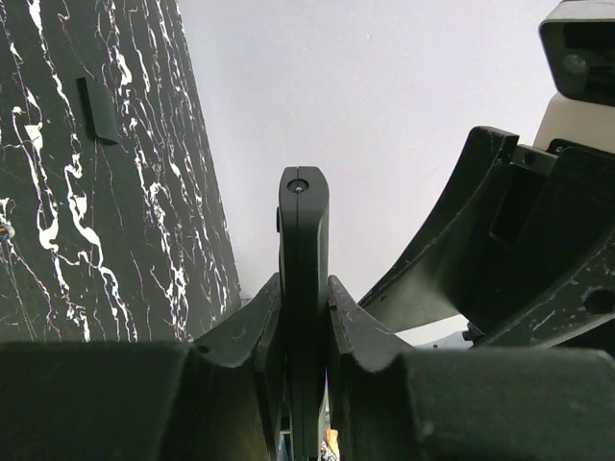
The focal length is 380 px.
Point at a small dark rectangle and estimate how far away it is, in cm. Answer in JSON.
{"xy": [97, 100], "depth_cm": 36.1}
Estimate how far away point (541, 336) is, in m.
0.12
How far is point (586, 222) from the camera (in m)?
0.15
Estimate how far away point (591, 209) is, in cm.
14.4
